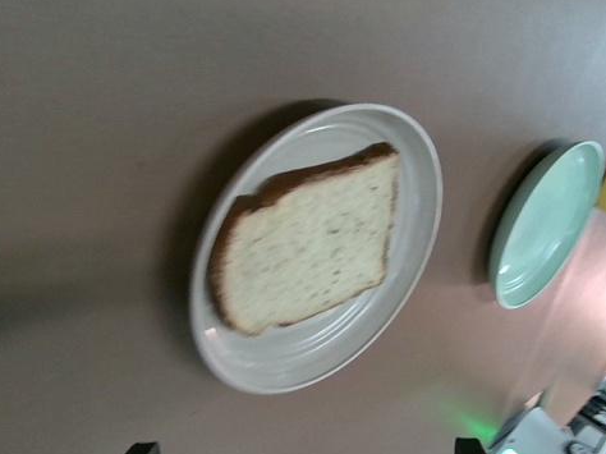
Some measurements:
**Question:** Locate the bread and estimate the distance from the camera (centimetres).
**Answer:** 307,243, 30.3 cm

